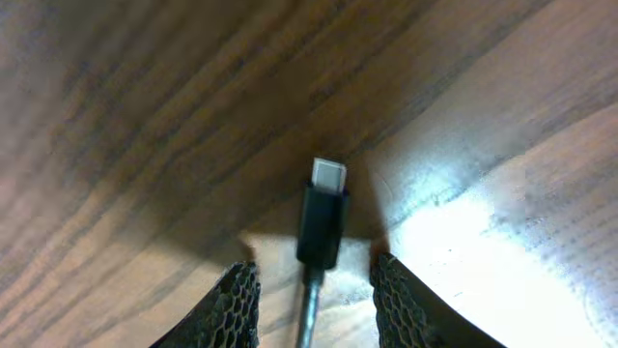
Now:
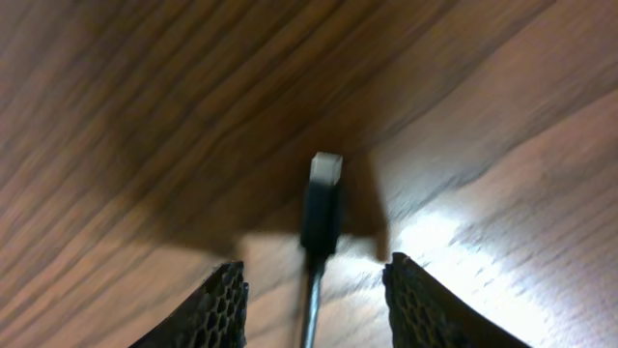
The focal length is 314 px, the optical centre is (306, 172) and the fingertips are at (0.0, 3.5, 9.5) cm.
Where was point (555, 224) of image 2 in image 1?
[541, 242]
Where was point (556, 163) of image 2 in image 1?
[542, 183]
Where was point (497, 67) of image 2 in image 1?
[480, 77]
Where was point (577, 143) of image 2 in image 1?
[566, 162]
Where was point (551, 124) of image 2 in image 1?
[538, 141]
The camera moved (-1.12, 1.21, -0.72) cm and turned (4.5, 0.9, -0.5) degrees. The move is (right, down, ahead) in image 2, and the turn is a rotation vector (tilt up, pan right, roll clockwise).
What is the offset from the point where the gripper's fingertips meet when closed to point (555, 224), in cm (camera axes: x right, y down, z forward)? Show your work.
Same point in image 1: (541, 242)
Lens distortion: small
With the camera's turn undone = (541, 242) rotated by (-4.5, -0.9, 0.5) degrees = (537, 269)
Parallax in y = 269 − 224 = 45 px
Pixels from centre = 269 − 172 = 97 px
Depth = (focal length × move down − pixels from centre × move ahead) / parallax = (314 × 1.21 − 97 × (-0.72)) / 45 = (379.94 − (-69.84)) / 45 = 449.78 / 45 = 10.0 cm
Right of the camera = (x − centre x) × depth / focal length = (555 − 306) × 10.0 / 314 = 7.9 cm
Down from the camera = (y − centre y) × depth / focal length = (224 − 172) × 10.0 / 314 = 1.7 cm
Offset = (right, down, depth) − fingertips = (7.9, 1.7, 10.0) − (0.0, 3.5, 9.5) = (7.9, -1.8, 0.5) cm
Between the fingers? no
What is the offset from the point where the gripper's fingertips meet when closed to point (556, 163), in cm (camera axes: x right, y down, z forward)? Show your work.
Same point in image 1: (542, 183)
Lens distortion: small
With the camera's turn undone = (542, 183) rotated by (-4.5, -0.9, 0.5) degrees = (536, 210)
Parallax in y = 210 − 163 = 47 px
Pixels from centre = 210 − 172 = 38 px
Depth = (focal length × move down − pixels from centre × move ahead) / parallax = (314 × 1.21 − 38 × (-0.72)) / 47 = (379.94 − (-27.36)) / 47 = 407.3 / 47 = 8.7 cm
Right of the camera = (x − centre x) × depth / focal length = (556 − 306) × 8.7 / 314 = 6.9 cm
Down from the camera = (y − centre y) × depth / focal length = (163 − 172) × 8.7 / 314 = -0.2 cm
Offset = (right, down, depth) − fingertips = (6.9, -0.2, 8.7) − (0.0, 3.5, 9.5) = (6.9, -3.7, -0.8) cm
Between the fingers? no
